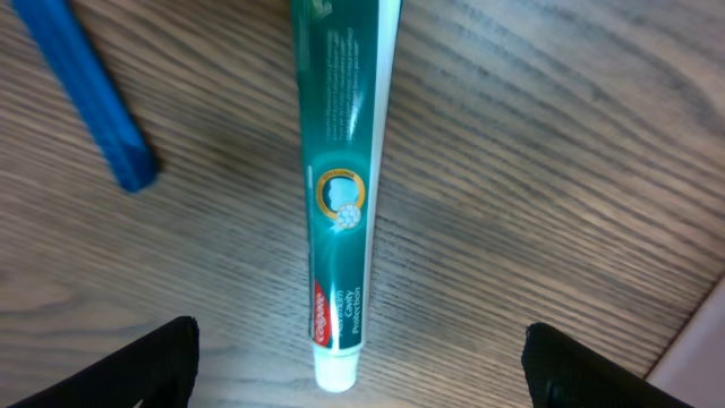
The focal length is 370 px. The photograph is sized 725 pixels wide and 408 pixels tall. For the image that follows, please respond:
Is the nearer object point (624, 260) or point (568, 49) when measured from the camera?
point (568, 49)

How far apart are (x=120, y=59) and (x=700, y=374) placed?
24.6 centimetres

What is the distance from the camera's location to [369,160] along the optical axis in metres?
0.107

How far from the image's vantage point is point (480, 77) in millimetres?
111

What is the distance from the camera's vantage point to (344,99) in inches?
3.94

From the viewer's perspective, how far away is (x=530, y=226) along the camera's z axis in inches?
5.08

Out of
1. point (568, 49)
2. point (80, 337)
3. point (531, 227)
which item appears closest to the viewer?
point (568, 49)

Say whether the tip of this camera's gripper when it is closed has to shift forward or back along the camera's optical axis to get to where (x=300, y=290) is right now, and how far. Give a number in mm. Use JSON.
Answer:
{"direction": "forward", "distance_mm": 46}

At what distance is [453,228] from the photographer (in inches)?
5.11

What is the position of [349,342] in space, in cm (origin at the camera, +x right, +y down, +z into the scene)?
(-0.5, 4.6, 12.3)

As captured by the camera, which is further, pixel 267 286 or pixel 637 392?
pixel 267 286

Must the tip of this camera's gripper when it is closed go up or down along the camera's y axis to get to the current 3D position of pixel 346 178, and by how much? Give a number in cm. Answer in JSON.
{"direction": "up", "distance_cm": 4.1}

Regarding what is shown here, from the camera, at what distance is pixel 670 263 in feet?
0.436

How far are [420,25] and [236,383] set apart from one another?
158 mm

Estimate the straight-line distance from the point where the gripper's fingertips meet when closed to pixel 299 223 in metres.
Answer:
0.049

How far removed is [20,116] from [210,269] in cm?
7.8

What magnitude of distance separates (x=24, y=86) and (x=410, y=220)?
131 mm

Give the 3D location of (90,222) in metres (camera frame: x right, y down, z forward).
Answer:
(-0.099, 0.006, 0.132)

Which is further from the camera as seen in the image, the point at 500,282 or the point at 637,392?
the point at 500,282

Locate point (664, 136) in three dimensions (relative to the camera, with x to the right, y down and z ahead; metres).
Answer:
(0.096, -0.022, 0.117)

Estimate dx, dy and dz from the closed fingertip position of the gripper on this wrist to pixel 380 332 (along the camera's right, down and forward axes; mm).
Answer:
(7, 17, 52)

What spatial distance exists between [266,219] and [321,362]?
2.10 inches

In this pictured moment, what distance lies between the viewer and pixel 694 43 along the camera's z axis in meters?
0.106

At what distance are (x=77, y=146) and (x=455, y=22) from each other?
0.128 meters

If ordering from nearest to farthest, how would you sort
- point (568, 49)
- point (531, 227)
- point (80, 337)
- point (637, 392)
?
point (637, 392), point (568, 49), point (531, 227), point (80, 337)

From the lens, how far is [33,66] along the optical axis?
4.43 inches

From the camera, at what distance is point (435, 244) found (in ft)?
0.434
